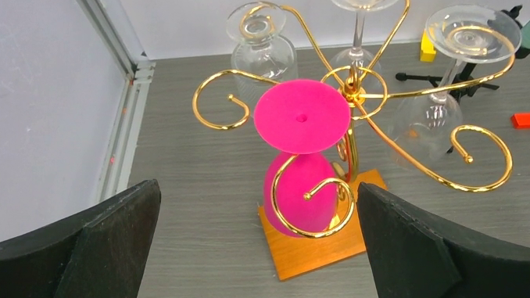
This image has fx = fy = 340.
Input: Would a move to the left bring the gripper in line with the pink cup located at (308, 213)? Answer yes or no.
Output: no
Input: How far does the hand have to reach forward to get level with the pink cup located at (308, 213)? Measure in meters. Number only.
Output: 0.077
